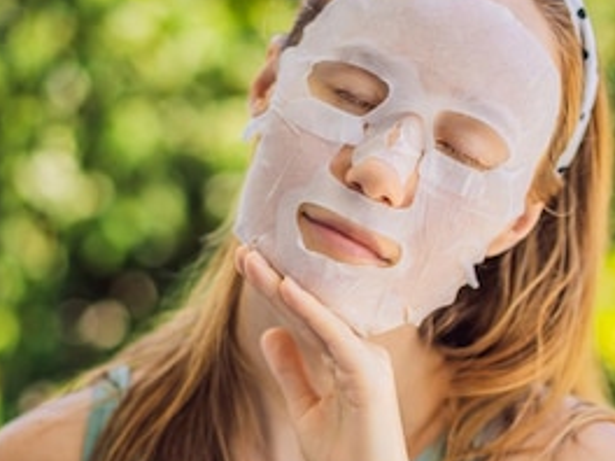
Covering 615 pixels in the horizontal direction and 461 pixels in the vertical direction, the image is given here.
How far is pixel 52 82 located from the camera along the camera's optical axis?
2662 mm

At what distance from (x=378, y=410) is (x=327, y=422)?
43 mm

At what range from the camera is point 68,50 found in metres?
2.66

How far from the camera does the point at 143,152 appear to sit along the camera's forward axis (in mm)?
2592

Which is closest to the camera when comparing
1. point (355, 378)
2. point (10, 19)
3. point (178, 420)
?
point (355, 378)

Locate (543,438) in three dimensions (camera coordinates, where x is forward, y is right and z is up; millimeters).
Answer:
(1154, 157, -139)

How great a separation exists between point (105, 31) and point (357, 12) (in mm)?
1586

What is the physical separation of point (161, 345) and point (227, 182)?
4.50 feet

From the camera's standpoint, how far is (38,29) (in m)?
2.66

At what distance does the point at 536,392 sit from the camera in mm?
1201

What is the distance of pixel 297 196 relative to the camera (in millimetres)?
1018

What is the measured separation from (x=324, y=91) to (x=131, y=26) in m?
1.57

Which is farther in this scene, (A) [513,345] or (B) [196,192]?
(B) [196,192]

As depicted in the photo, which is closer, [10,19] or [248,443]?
[248,443]

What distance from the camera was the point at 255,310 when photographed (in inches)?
46.1

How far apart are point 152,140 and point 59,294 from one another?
34 cm

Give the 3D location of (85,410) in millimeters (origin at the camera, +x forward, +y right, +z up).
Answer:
(1190, -150, -122)

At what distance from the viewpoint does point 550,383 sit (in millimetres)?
1219

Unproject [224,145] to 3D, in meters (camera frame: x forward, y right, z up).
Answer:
(2.58, -0.12, 0.12)

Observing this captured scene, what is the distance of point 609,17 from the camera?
2.57 metres

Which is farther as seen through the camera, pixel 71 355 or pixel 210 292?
pixel 71 355

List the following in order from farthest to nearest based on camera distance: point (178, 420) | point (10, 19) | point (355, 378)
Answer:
point (10, 19) → point (178, 420) → point (355, 378)

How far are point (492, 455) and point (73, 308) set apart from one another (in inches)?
68.9
